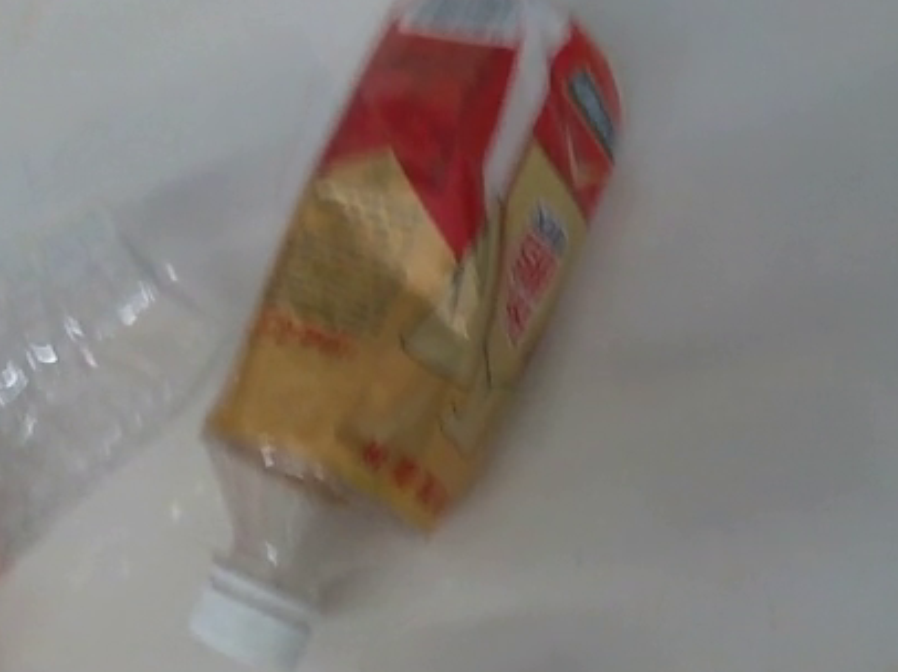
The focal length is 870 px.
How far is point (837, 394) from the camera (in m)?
0.22
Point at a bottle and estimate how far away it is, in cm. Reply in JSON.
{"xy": [27, 390], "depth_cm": 24.8}
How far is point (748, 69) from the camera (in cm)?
26.4
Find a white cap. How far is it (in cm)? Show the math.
Pixel: (248, 622)
Edge pixels: (199, 597), (304, 645)
Size in pixels = √((304 - 199)² + (645 - 597)²) = 115 px
True size ≈ 2.8 cm
Distance from the camera = focal length × true size / size in pixels = 870 × 2.8 / 115 = 21.2 cm
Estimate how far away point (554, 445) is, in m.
0.24
